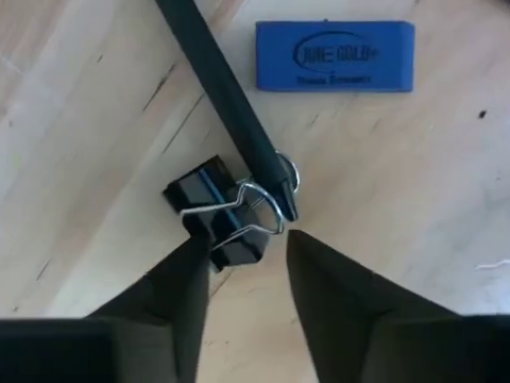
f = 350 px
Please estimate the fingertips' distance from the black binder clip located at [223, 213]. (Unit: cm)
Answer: 2 cm.
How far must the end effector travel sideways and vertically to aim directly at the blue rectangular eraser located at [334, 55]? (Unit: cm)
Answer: Right by 2 cm and up by 6 cm.
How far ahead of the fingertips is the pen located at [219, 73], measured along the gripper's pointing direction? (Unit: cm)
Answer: 1 cm.
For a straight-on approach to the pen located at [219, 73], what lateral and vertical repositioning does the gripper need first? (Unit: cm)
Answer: Left by 1 cm and up by 5 cm.
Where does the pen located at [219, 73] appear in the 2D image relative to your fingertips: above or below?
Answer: Above.
